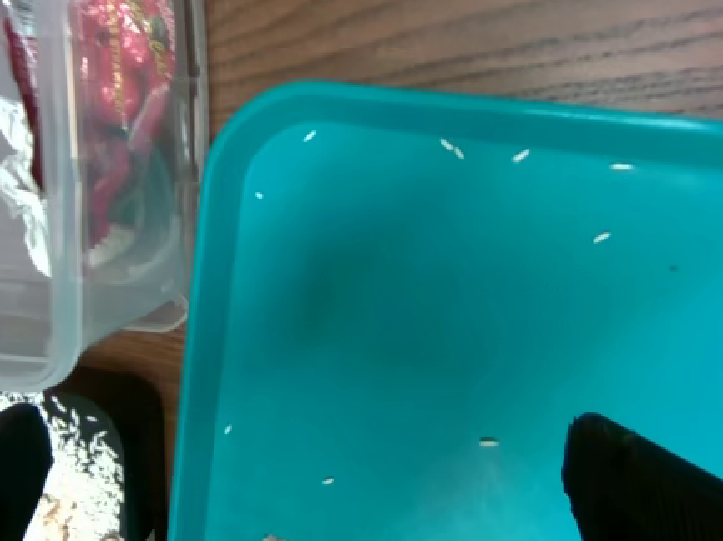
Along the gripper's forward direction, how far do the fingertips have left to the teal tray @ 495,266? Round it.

0.12 metres.

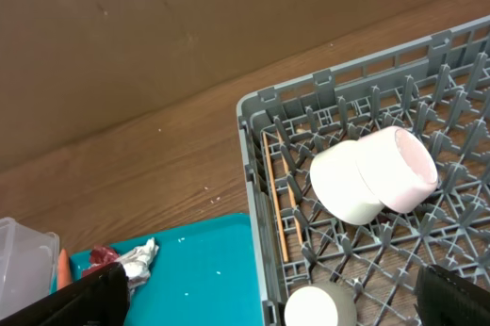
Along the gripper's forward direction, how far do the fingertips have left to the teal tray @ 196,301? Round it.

0.28 metres.

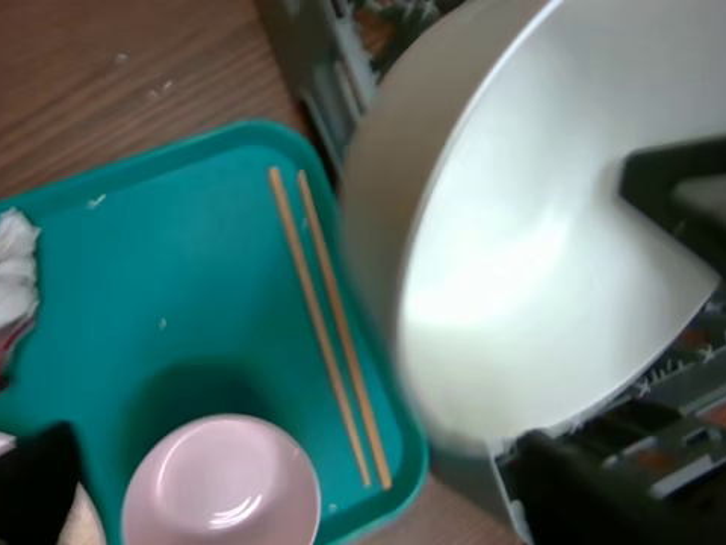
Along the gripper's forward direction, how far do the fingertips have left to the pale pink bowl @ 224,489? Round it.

0.17 metres.

